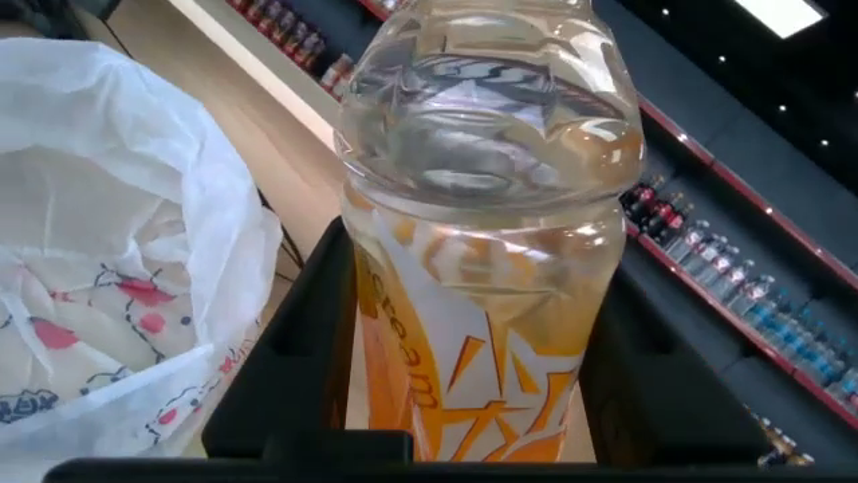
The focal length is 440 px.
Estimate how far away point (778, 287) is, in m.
1.710
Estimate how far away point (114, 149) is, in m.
0.375
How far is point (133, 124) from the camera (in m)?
0.358
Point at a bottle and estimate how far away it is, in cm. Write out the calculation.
Location: (684, 246)
Edge pixels: (669, 255), (708, 225)
Span in pixels = √((708 − 669)² + (255 − 225)²) = 49 px
Actual span ≈ 18.0 cm
Distance from the camera = focal length × actual span ÷ span in pixels = 440 × 18.0 ÷ 49 = 161.6 cm
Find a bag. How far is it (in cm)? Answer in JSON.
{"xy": [141, 232], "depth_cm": 39.0}
